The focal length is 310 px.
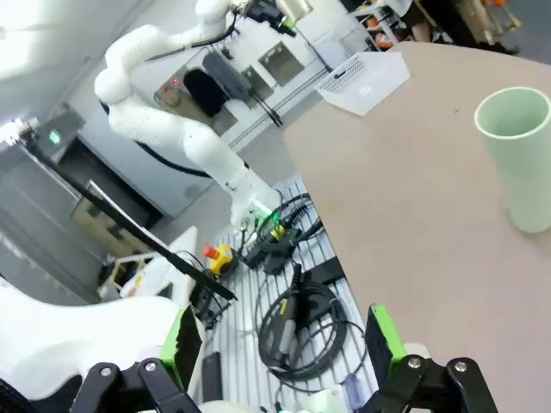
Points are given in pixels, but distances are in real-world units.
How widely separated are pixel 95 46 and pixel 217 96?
1.663 metres

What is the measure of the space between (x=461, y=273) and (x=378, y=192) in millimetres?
238

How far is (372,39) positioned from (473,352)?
11.237 feet

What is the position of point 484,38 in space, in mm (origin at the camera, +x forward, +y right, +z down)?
(1712, 1572, -1361)

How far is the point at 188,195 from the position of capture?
13.653 feet

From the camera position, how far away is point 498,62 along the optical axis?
0.513 metres

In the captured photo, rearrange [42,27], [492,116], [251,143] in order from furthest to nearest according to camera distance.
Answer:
[251,143] → [42,27] → [492,116]

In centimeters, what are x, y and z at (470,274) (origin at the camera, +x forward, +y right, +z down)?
(32.6, 23.6, 7.0)

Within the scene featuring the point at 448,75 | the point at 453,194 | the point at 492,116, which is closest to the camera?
the point at 492,116

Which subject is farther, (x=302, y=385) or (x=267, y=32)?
(x=267, y=32)

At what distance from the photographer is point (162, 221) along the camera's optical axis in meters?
4.672

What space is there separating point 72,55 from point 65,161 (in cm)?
181.4

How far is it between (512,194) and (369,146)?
1.341 feet

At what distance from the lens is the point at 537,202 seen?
0.251 meters

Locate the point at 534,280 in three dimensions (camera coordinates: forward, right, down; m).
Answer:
(0.259, 0.287, 0.070)

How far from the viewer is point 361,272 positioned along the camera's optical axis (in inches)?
17.83

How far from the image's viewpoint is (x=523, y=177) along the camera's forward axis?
0.238 metres

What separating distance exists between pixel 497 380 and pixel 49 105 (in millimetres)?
4329

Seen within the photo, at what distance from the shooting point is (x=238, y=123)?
392.8 centimetres

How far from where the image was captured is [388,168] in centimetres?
56.7

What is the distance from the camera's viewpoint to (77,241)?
2784 millimetres

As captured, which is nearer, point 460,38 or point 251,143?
point 460,38

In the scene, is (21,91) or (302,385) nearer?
(302,385)
